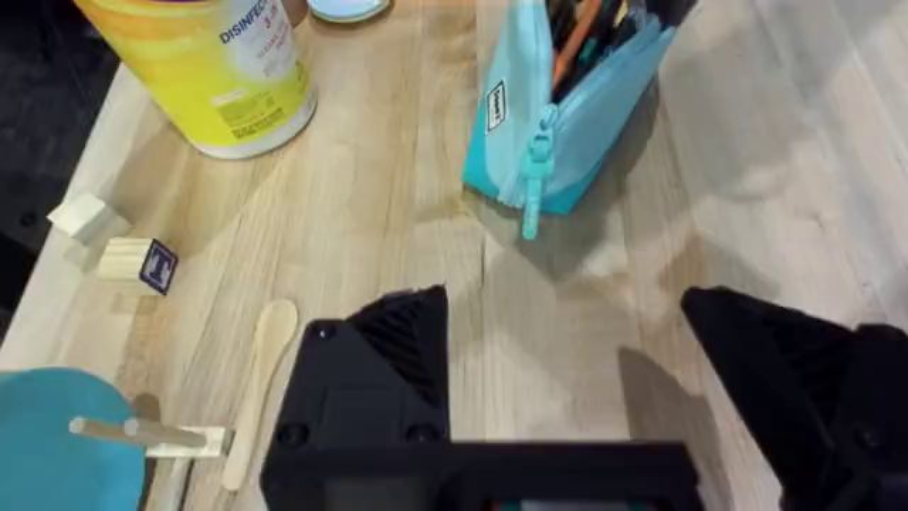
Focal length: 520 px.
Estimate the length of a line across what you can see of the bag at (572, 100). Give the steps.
Actual size ≈ 9.6 cm
Edges: (494, 57), (622, 127)
Size in the image = √((622 − 494)² + (127 − 57)²) = 146 px
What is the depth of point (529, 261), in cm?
32.8
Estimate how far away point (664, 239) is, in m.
0.327
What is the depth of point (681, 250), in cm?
32.2
